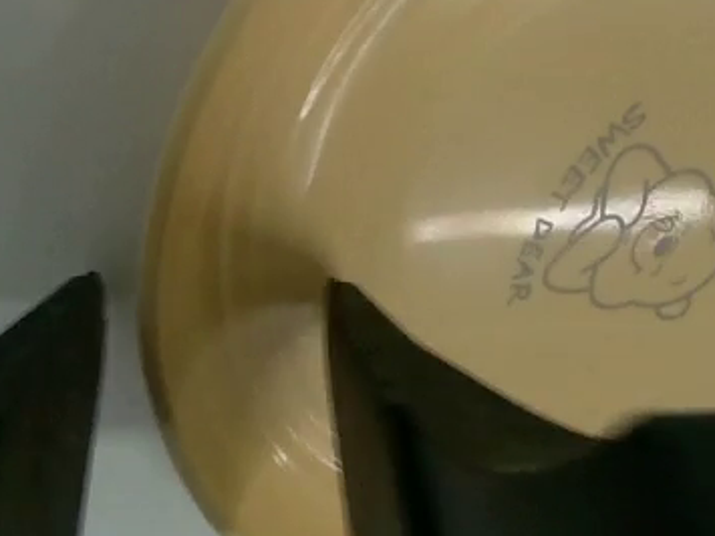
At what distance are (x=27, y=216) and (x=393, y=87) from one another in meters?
0.066

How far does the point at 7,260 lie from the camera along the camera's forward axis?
0.440 feet

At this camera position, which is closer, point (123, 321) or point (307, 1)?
point (307, 1)

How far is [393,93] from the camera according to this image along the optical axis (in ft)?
0.420

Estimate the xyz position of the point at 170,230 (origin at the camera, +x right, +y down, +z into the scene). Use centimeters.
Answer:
(-3.0, -0.6, 12.6)

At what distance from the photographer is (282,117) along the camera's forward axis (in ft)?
0.407

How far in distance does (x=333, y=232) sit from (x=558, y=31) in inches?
1.95

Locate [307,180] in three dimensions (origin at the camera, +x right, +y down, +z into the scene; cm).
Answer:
(-0.9, -1.5, 13.2)

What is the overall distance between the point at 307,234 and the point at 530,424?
64mm

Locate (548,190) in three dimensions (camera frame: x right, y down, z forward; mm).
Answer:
(34, -14, 146)

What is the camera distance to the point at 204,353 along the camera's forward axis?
13.9cm

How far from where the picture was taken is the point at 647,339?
0.169 metres

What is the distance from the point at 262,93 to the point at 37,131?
0.038 m

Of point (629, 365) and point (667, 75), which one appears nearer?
point (667, 75)

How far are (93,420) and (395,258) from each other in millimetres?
60

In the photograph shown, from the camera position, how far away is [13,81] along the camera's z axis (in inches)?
4.65

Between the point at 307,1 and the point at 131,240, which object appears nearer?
the point at 307,1

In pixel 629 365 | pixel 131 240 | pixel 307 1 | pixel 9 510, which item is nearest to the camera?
pixel 9 510

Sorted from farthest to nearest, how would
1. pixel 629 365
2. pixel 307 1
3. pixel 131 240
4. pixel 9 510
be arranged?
pixel 629 365, pixel 131 240, pixel 307 1, pixel 9 510

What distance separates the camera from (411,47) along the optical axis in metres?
0.124

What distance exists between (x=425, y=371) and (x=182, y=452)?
6.3cm

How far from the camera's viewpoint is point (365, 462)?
0.328ft

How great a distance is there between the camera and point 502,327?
6.28 inches
